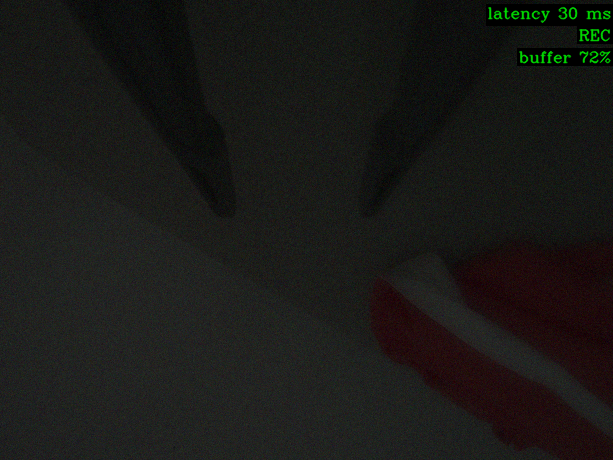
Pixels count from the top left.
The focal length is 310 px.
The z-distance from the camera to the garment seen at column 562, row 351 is 6 inches.
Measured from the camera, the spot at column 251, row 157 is 9 inches away.
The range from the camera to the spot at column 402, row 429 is 18 inches.
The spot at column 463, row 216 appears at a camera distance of 7 inches.
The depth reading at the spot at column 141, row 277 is 23 inches.
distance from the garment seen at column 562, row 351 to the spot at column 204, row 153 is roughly 8 inches
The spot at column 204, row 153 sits 3 inches from the camera.
